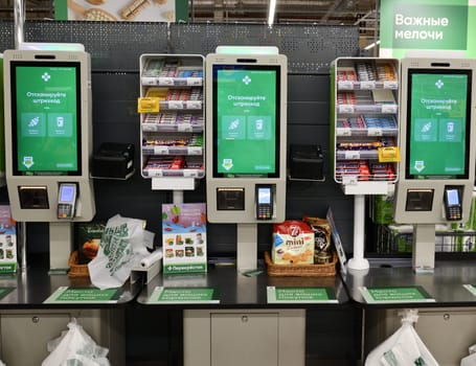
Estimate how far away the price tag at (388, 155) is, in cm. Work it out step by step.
Opposite edges: (377, 154), (399, 154)
True size ≈ 12.4 cm
Size in pixels = 399 − 377 = 22 px
Focal length ≈ 510 px
Depth = focal length × true size ÷ size in pixels = 510 × 12.4 ÷ 22 = 287.5 cm
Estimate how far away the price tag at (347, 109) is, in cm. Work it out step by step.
Opposite edges: (337, 109), (354, 109)
True size ≈ 10.0 cm
Size in pixels = 354 − 337 = 17 px
Depth = focal length × true size ÷ size in pixels = 510 × 10.0 ÷ 17 = 300.0 cm
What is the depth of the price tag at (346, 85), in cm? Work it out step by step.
Opposite edges: (337, 85), (354, 85)
True size ≈ 9.6 cm
Size in pixels = 354 − 337 = 17 px
Depth = focal length × true size ÷ size in pixels = 510 × 9.6 ÷ 17 = 288.0 cm
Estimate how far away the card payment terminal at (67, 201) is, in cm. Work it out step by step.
Opposite edges: (68, 182), (65, 219)
True size ≈ 21.1 cm
Size in pixels = √((68 − 65)² + (219 − 182)²) = 37 px
Depth = focal length × true size ÷ size in pixels = 510 × 21.1 ÷ 37 = 290.8 cm
